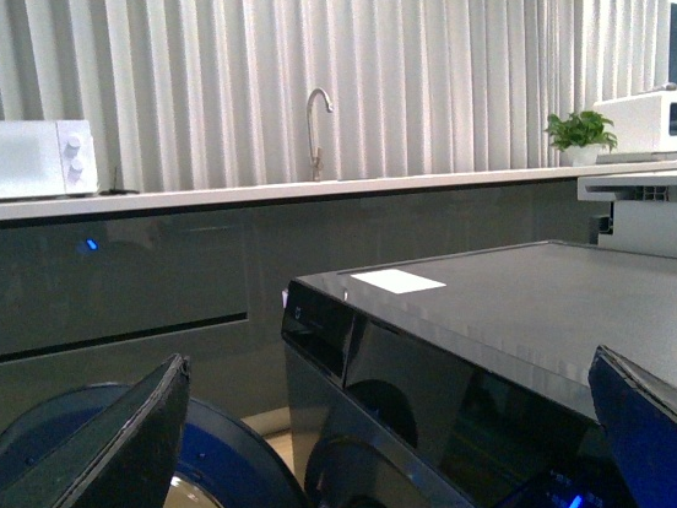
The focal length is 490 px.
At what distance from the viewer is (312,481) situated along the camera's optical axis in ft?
2.09

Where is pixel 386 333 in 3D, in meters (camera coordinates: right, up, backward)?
(0.046, -0.075, -0.464)

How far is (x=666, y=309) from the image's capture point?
475mm

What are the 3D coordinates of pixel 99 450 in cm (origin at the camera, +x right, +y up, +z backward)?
(-3.5, -2.9, -7.1)

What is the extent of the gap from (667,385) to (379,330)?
396 millimetres

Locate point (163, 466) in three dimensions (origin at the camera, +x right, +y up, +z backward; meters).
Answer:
(-0.032, -0.038, -0.088)

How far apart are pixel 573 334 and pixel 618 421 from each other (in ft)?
1.16

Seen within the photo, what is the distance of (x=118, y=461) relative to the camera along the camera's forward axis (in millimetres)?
72

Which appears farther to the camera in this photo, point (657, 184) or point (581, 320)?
point (657, 184)

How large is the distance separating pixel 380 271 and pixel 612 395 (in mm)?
569

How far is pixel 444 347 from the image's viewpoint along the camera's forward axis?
0.38 metres

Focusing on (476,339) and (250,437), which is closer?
(476,339)

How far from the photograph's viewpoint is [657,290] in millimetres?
547

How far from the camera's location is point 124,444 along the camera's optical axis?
0.243 ft

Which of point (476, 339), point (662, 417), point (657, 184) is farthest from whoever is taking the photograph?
point (657, 184)

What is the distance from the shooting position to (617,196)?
800 mm

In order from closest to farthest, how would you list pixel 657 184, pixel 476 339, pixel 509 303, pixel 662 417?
pixel 662 417, pixel 476 339, pixel 509 303, pixel 657 184

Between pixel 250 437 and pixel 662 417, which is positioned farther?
pixel 250 437

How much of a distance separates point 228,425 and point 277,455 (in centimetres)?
7.8

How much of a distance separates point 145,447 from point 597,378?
86mm

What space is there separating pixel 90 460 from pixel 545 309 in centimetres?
48.3

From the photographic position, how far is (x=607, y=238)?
0.82 meters

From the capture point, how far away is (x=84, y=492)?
65mm
